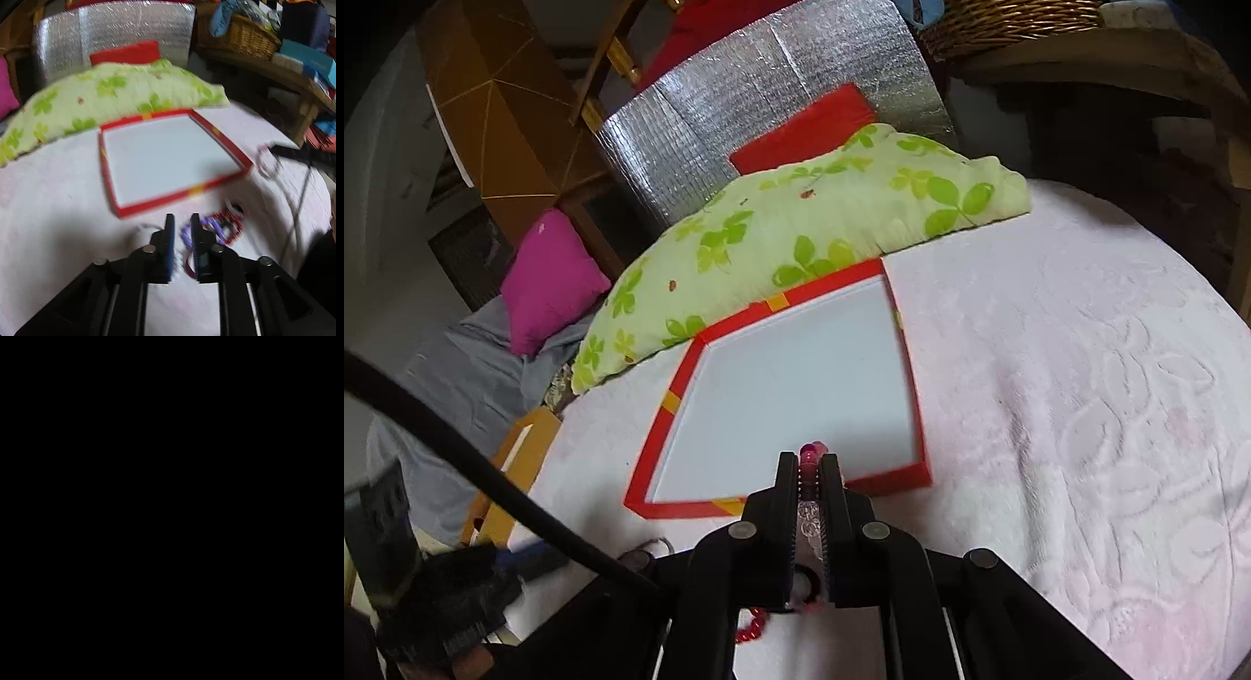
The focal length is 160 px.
**depth from camera for the spot at (104, 151)
No need to be exact. Write numbers in words.**
Thirty-one centimetres

**Say how far the green leaf-print pillow at (108, 95) is from the red tray at (154, 200). No need to be exact. Write numbers in words.**
Thirty-six centimetres

**which of the spot at (221, 106) and the green leaf-print pillow at (108, 95) does the camera see from farther away**
The spot at (221, 106)

**Which of the red tray at (154, 200) and the spot at (241, 182) is the camera farther from?**
The spot at (241, 182)

